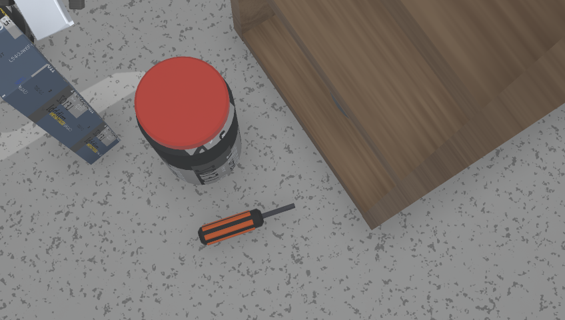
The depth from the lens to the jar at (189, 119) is 43.4 centimeters.
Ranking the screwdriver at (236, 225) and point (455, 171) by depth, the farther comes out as the screwdriver at (236, 225).
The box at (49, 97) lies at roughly 42.1 centimeters from the camera.
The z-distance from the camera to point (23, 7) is 41.9 centimeters.
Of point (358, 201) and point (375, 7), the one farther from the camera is point (358, 201).
